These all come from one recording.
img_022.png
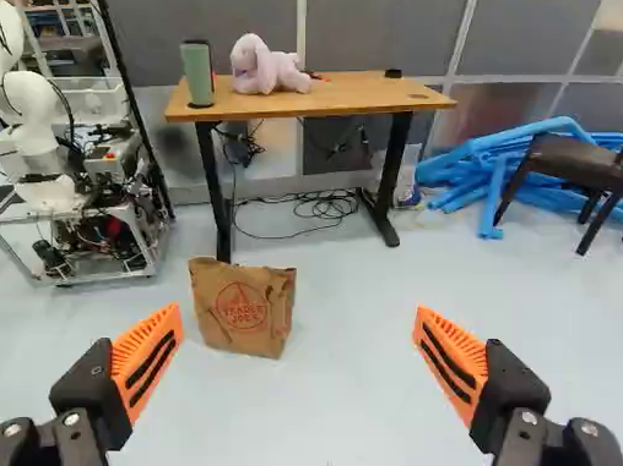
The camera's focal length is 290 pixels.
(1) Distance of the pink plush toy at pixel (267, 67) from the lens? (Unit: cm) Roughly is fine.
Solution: 112 centimetres.
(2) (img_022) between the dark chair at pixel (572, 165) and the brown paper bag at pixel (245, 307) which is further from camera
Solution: The dark chair.
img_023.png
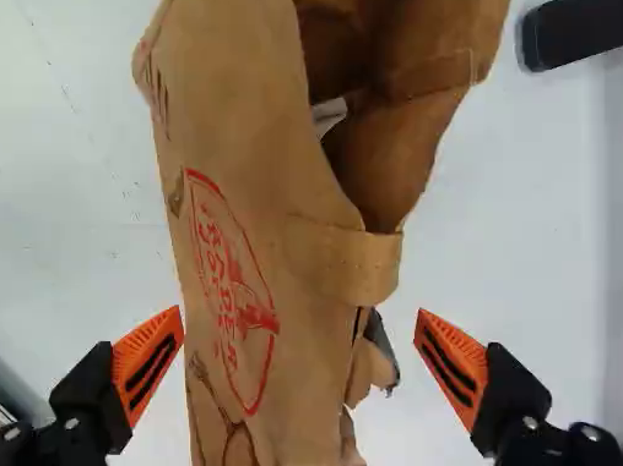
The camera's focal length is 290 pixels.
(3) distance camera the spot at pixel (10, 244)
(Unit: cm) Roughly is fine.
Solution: 34 centimetres.
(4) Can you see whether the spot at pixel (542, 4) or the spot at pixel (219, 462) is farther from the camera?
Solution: The spot at pixel (542, 4).
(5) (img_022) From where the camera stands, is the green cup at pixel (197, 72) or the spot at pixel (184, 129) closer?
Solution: The green cup at pixel (197, 72).
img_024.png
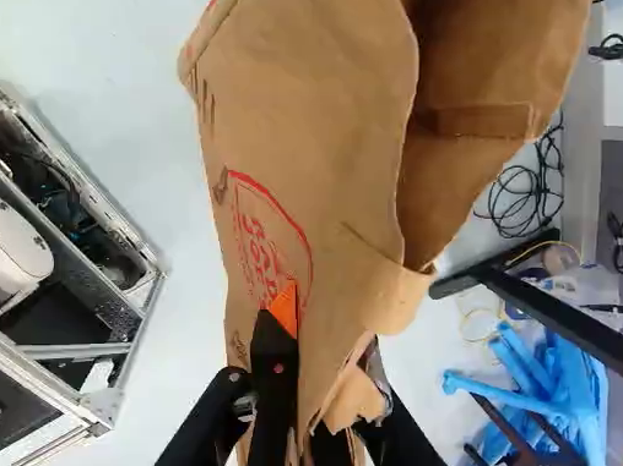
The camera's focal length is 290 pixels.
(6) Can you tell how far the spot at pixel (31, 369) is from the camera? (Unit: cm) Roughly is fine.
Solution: 32 centimetres.
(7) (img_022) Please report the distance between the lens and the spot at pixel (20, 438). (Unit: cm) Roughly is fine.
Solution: 9 centimetres.
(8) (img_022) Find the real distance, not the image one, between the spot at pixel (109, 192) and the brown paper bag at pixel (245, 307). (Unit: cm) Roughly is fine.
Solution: 70 centimetres.
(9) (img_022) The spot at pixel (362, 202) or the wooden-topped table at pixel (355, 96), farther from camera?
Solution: The spot at pixel (362, 202).
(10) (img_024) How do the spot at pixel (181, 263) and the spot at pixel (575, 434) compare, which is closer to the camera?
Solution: The spot at pixel (181, 263).
